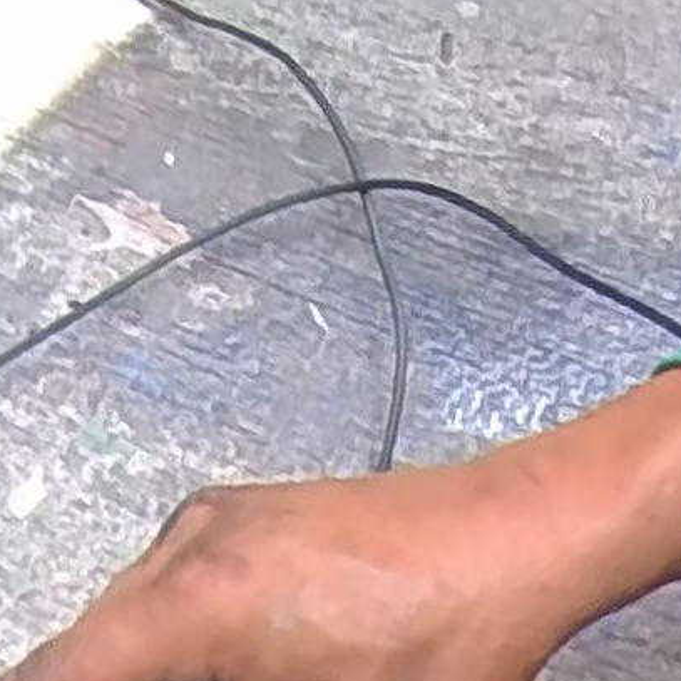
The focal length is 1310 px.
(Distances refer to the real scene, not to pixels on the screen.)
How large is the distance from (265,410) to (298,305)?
0.056 meters

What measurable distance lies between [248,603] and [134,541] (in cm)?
28.6

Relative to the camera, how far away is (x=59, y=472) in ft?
1.925

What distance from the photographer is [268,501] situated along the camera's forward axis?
12.67 inches

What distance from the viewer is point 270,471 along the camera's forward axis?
59.0 cm

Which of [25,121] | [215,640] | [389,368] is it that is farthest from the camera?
[25,121]

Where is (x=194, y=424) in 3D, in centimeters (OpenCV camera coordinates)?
(-6.5, 3.7, 59.8)

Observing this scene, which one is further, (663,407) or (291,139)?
(291,139)

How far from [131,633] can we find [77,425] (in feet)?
0.997

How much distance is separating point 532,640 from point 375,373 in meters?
0.304

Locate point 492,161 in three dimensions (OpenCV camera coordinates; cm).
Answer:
(7.8, -9.1, 66.2)

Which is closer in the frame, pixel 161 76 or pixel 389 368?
pixel 389 368

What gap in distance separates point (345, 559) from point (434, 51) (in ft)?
1.457

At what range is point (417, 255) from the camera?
633mm

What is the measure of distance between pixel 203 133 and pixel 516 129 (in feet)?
0.531

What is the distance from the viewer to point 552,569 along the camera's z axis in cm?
30.9

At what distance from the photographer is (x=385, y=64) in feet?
2.259

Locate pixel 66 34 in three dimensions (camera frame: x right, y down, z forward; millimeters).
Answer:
(-148, -165, 699)

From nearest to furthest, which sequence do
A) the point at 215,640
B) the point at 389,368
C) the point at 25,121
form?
the point at 215,640 < the point at 389,368 < the point at 25,121

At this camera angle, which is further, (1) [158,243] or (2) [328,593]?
(1) [158,243]

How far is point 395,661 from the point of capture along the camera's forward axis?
0.980ft

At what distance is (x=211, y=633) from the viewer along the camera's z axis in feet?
0.980

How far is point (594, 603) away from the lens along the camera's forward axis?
313 millimetres
